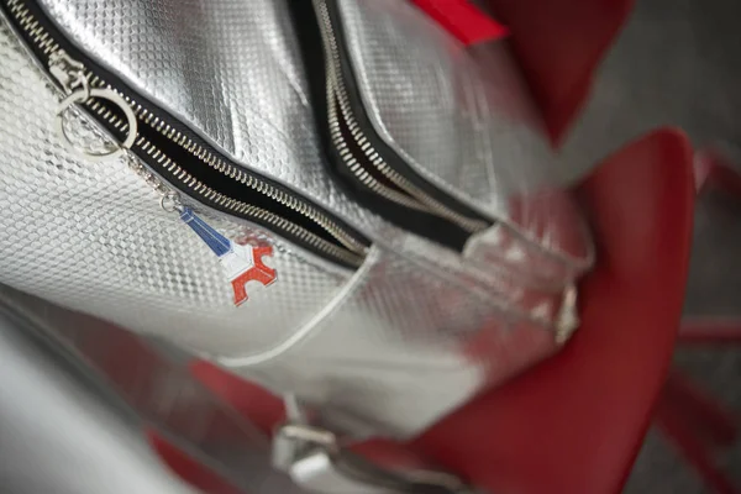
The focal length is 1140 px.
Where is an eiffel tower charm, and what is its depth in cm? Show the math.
Pixel: (232, 256)
Endpoints: (179, 208), (267, 285)
Apparent size = √((267 − 179)² + (285 − 208)²) = 117 px
True size ≈ 3.7 cm
Distance from the camera = focal length × true size ÷ apparent size = 1140 × 3.7 ÷ 117 = 36.1 cm
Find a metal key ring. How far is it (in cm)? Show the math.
Pixel: (105, 96)
Endpoints: (59, 103), (133, 140)
Apparent size = √((133 − 59)² + (140 − 103)²) = 83 px
True size ≈ 2.3 cm
Distance from the camera = focal length × true size ÷ apparent size = 1140 × 2.3 ÷ 83 = 31.6 cm
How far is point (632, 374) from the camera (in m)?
0.411
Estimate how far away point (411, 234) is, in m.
0.386
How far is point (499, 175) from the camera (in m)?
0.410
